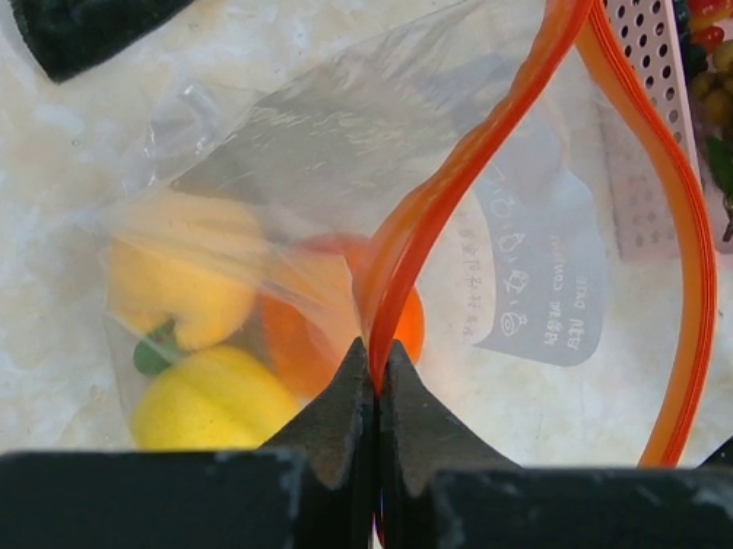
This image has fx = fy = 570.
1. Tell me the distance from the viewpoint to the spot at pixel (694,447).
About 42.9 centimetres.
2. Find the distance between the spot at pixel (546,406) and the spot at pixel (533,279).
About 9.0 centimetres.
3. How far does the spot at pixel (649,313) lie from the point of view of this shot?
About 42.9 centimetres.
